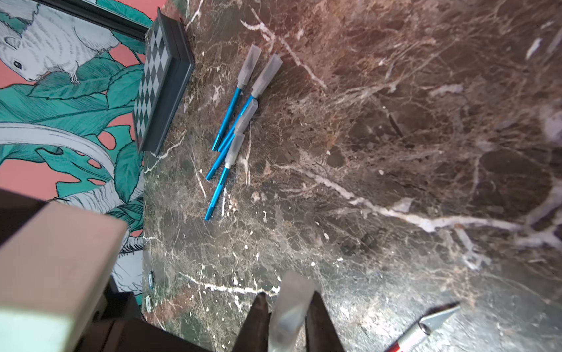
Q: Distance of point [265, 129] from the lens (cm)? No need to be exact.
A: 25 centimeters
Q: I need to know: is point [358, 13] nearer the camera than the bare red knife located at [413, 338] is?
A: no
Q: Does point [192, 184] fall at a range of less than 30 centimeters from the camera?
A: no
